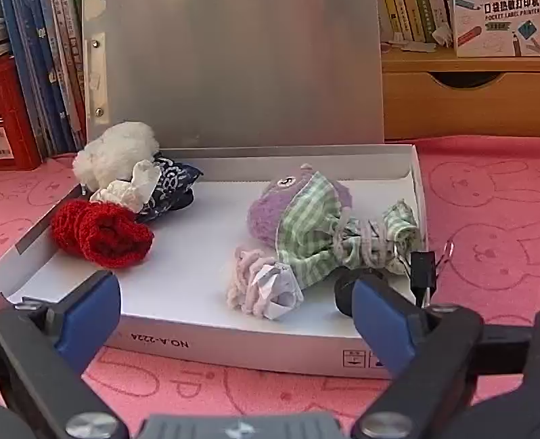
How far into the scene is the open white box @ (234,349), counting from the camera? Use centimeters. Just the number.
27.4

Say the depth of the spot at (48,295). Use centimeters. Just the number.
35.3

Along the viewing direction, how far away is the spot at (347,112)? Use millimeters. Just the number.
453

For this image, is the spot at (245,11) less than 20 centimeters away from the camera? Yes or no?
no

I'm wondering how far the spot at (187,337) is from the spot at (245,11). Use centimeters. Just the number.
31.9

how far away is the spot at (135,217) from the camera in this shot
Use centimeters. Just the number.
39.8

